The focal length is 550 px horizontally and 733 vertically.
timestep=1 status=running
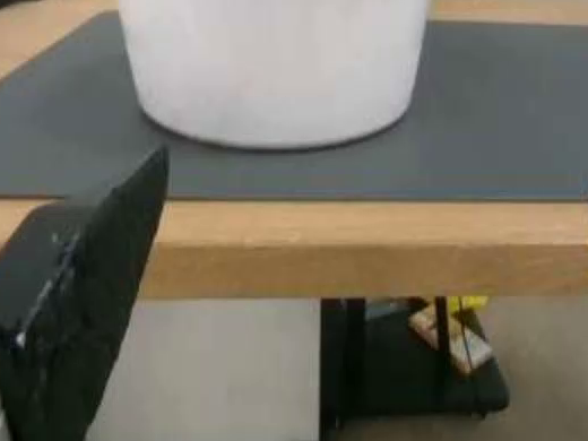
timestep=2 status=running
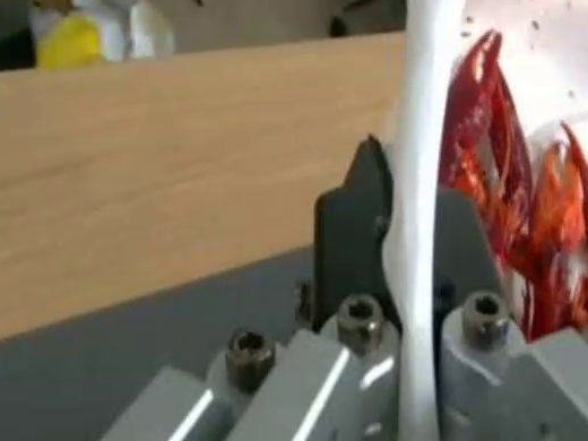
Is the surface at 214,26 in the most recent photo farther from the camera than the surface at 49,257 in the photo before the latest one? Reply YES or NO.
YES
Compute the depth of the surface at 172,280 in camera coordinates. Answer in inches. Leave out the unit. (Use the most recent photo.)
21
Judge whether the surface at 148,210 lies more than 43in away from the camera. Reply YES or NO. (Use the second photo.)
NO
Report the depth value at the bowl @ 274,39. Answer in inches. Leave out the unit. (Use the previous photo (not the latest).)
12
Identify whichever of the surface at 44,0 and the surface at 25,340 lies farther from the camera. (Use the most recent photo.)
surface at 44,0
